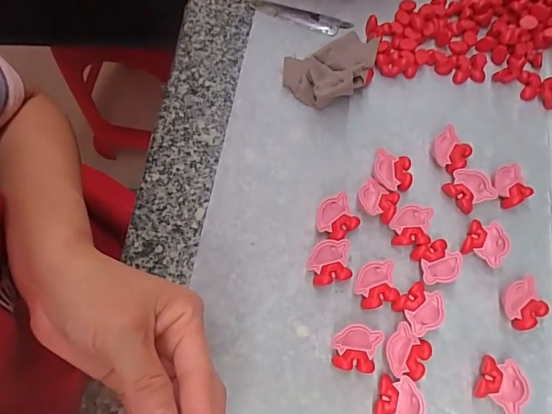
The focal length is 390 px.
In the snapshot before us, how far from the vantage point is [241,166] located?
347 mm

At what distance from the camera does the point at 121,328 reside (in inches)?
7.23

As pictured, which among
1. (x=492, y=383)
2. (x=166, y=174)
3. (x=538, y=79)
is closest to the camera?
(x=492, y=383)

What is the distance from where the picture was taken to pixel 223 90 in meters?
0.371

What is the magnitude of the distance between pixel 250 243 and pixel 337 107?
155mm

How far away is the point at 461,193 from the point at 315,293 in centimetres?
15.3

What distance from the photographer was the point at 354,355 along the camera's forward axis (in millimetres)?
290

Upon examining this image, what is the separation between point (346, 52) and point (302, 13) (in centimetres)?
7.7

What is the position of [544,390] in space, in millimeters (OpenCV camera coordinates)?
(207, 141, 302)

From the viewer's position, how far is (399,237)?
323mm

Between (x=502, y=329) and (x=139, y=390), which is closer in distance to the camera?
(x=139, y=390)

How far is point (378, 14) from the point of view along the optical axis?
39.9cm

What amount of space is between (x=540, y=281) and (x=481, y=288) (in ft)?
0.170

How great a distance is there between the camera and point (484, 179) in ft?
1.101

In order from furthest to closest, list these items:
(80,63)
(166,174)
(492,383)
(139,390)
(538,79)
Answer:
(80,63)
(538,79)
(166,174)
(492,383)
(139,390)

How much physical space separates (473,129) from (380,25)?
13.8 centimetres

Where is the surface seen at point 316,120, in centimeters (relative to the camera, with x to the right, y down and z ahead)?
(3.8, -8.1, 36.8)

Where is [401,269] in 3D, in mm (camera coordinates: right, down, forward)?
(105, 52, 326)

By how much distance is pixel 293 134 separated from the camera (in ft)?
1.184

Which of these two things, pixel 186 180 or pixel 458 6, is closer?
pixel 186 180

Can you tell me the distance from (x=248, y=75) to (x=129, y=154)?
80.7 centimetres

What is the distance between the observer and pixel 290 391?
29.3cm

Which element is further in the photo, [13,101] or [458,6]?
[458,6]
